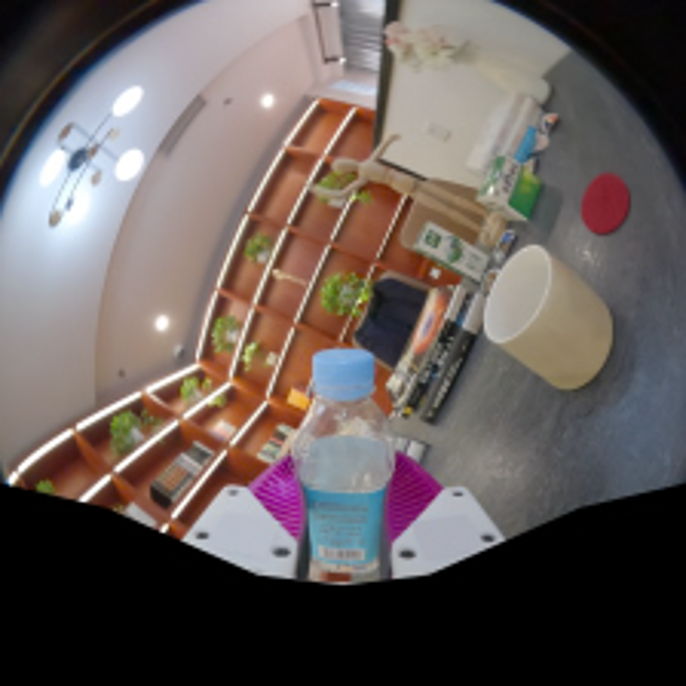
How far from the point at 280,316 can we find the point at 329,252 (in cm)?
75.7

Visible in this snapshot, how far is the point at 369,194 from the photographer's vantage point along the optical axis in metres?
2.263

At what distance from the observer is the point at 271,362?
8.353 feet

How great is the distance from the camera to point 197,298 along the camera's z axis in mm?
2390

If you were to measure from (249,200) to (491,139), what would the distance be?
246.9 cm

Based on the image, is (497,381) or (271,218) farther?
(271,218)

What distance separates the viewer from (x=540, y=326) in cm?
12.6

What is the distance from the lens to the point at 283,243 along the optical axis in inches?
93.65

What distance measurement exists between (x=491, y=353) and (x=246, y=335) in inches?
98.39

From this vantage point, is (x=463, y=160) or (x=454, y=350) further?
(x=463, y=160)

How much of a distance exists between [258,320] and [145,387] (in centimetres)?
136.0

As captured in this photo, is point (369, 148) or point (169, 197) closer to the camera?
point (169, 197)

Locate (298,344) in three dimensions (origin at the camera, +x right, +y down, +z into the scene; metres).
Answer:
(-0.461, 0.030, 2.648)

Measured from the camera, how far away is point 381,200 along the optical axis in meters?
2.293

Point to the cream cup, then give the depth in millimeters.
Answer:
[555,313], 120 millimeters

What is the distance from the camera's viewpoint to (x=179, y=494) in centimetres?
117.8

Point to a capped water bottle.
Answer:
(344, 467)

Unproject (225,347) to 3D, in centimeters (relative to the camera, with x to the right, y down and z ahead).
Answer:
(-120.9, 6.1, 251.8)

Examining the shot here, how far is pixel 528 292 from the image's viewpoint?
17.5cm
